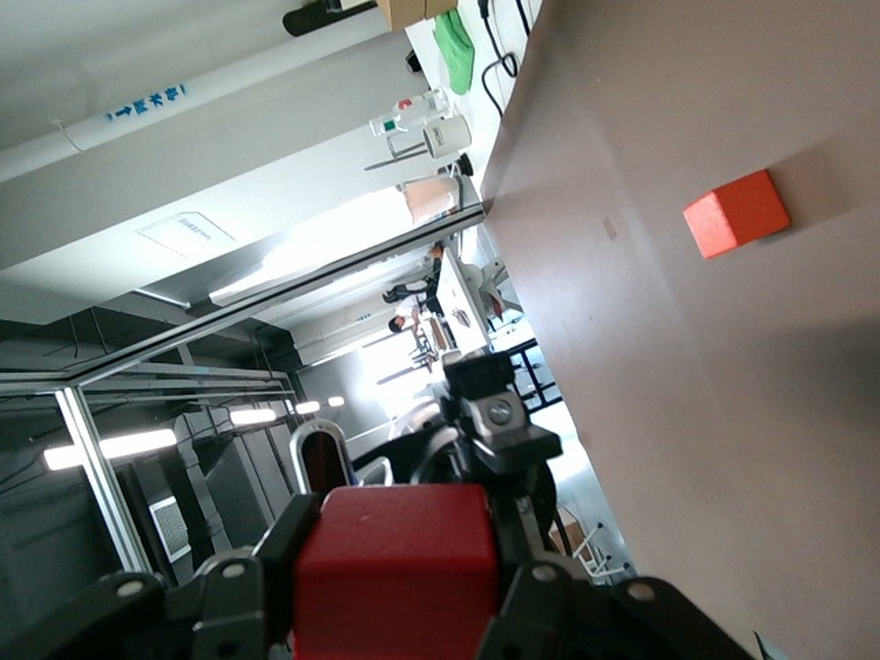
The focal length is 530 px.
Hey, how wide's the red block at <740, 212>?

About 4.7 centimetres

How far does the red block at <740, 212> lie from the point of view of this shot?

About 41.2 centimetres

